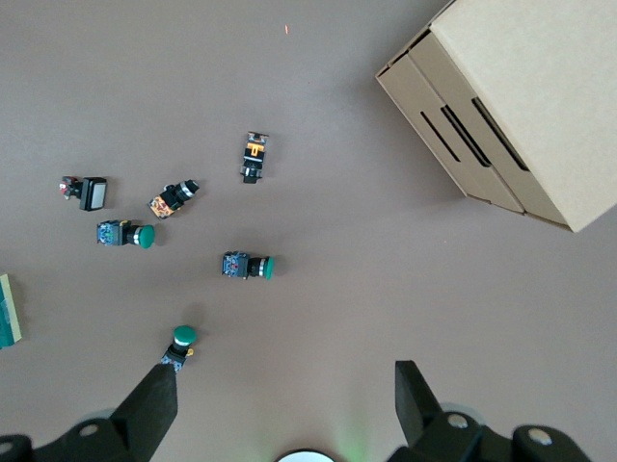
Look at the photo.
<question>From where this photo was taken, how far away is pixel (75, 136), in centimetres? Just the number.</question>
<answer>56.7</answer>
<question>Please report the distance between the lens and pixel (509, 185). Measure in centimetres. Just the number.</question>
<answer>41.6</answer>
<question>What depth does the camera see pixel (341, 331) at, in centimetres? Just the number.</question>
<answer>65.5</answer>
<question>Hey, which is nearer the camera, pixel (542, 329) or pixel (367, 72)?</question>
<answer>pixel (367, 72)</answer>
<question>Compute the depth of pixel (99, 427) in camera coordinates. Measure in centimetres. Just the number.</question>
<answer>10.4</answer>
